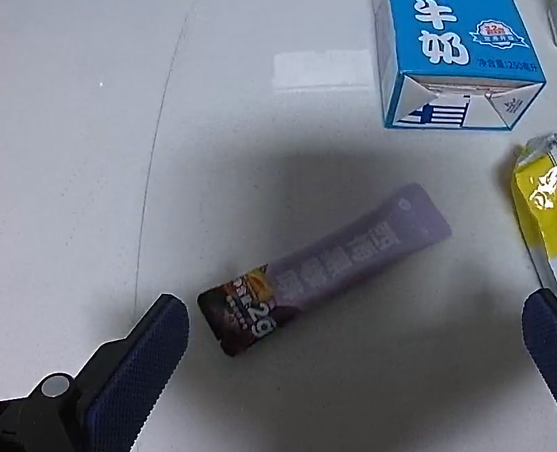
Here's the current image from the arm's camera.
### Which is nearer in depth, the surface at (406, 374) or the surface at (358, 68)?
surface at (406, 374)

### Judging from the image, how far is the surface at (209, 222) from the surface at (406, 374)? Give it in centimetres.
10.2

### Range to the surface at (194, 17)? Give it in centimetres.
22.8

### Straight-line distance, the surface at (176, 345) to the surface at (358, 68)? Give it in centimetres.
15.9

